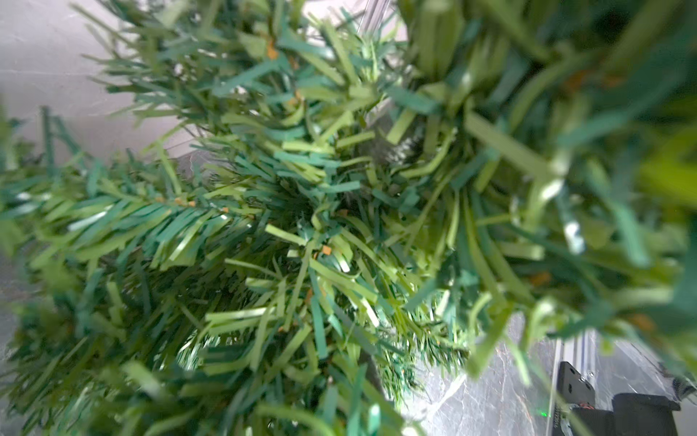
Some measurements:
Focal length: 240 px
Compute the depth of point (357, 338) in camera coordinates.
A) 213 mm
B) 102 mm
B
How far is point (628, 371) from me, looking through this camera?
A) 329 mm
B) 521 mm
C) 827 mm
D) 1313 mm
B
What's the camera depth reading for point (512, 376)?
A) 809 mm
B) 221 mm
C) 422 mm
C
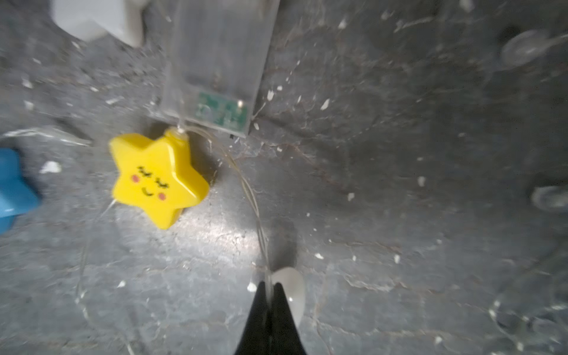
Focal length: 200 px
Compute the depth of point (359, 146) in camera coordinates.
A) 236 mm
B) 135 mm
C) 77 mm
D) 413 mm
B
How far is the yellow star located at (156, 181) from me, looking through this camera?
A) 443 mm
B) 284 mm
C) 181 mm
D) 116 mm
D
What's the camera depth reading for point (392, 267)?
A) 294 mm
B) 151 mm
B
